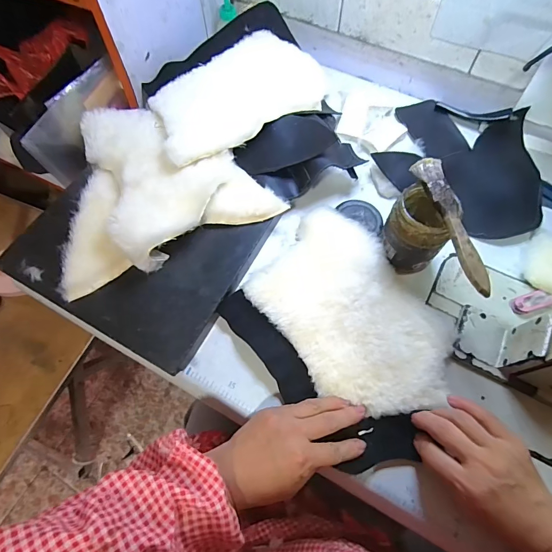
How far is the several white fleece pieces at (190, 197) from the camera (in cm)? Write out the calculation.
Endpoints: (77, 204), (289, 204)
Real size ≈ 25.4 cm
Apparent size = 289 − 77 = 212 px
Focal length ≈ 370 px
Distance from the camera = focal length × real size / apparent size = 370 × 25.4 / 212 = 44.3 cm
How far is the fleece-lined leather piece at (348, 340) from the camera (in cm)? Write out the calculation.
Endpoints: (263, 268), (418, 460)
Real size ≈ 26.4 cm
Apparent size = √((418 − 263)² + (460 − 268)²) = 247 px
Distance from the camera = focal length × real size / apparent size = 370 × 26.4 / 247 = 39.5 cm
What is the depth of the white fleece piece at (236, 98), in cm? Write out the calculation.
Endpoints: (164, 144), (324, 73)
Real size ≈ 22.7 cm
Apparent size = √((324 − 164)² + (144 − 73)²) = 175 px
Distance from the camera = focal length × real size / apparent size = 370 × 22.7 / 175 = 48.0 cm
